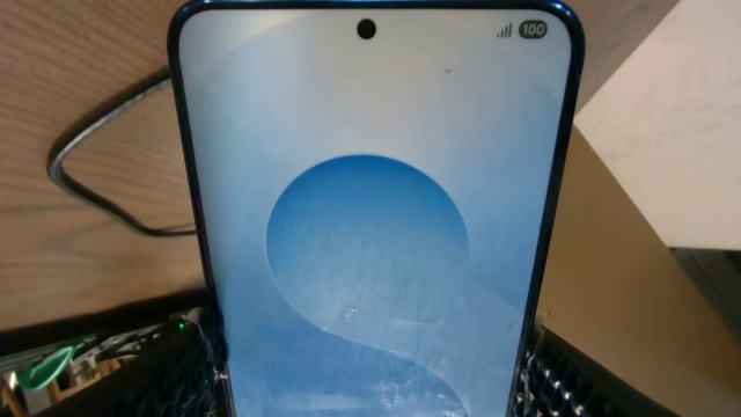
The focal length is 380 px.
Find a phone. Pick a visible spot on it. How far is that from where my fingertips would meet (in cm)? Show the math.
Where the fingertips would meet: at (370, 342), depth ≈ 9.5 cm
Phone: at (376, 111), depth ≈ 7.2 cm
Ahead = object depth - fingertip depth = 7.2 - 9.5 = -2.3 cm
Right of the fingertips ≈ 0.2 cm
Down from the fingertips ≈ -5.2 cm
Distance = √(ahead² + right² + down²) = √((-2.3)² + 0.2² + (-5.2)²) = 5.7 cm
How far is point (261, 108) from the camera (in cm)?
7.2
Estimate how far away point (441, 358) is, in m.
0.09
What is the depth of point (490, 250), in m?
0.08
